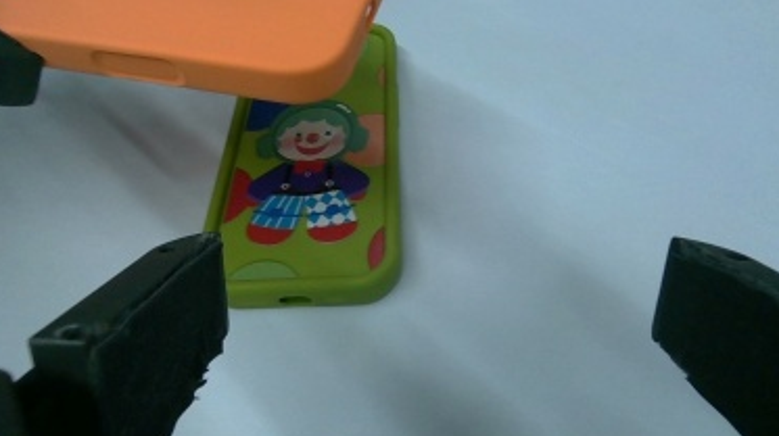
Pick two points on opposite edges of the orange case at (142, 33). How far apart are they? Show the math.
Physical size ≈ 9.6 cm
Opposite edges: (5, 33), (366, 33)
Size in the image = 366 - 5 = 361 px
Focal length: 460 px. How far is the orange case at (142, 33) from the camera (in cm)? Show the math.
Distance = focal length × physical size / size in the image = 460 × 9.6 / 361 = 12.2 cm
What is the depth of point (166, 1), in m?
0.131
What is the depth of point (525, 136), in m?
0.203
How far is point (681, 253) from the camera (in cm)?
8.2
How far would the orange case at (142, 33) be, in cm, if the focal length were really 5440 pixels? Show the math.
Distance = focal length × physical size / size in the image = 5440 × 9.6 / 361 = 144.7 cm
